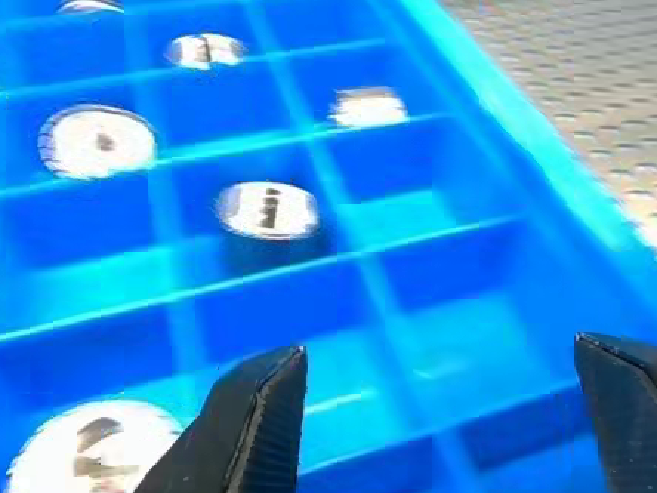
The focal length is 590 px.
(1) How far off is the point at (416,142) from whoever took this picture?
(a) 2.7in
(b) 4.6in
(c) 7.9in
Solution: c
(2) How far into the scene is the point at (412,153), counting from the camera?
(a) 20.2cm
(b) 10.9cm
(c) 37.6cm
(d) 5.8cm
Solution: a
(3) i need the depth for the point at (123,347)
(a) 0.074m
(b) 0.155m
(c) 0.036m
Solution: b
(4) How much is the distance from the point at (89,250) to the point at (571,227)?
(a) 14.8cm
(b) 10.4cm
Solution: a
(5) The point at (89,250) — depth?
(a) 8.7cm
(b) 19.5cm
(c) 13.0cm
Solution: b
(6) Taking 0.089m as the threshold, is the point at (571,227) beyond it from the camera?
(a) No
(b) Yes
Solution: b
